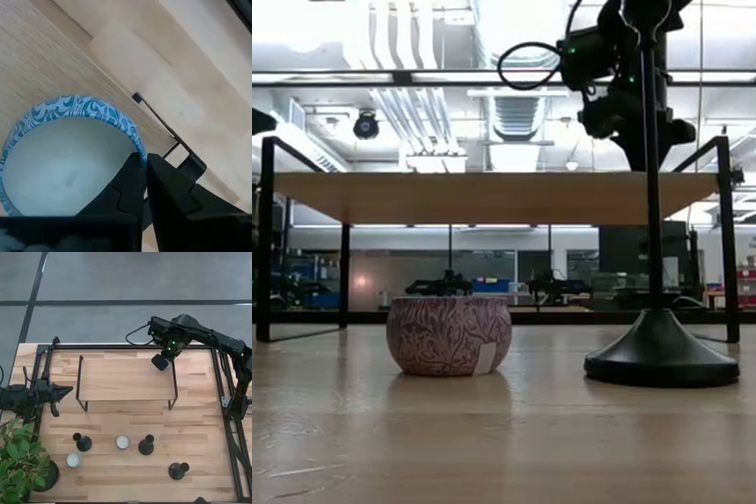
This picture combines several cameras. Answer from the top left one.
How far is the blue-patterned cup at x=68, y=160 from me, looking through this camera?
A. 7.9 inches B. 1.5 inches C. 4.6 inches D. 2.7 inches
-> C
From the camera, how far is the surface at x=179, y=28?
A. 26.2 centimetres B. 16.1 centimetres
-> A
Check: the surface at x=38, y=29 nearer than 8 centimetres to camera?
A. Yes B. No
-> B
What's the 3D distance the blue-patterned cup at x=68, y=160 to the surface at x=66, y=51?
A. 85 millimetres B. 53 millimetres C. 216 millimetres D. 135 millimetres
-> B
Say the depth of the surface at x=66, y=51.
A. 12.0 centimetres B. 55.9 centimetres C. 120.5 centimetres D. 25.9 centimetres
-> A
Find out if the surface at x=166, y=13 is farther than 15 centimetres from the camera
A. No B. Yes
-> B
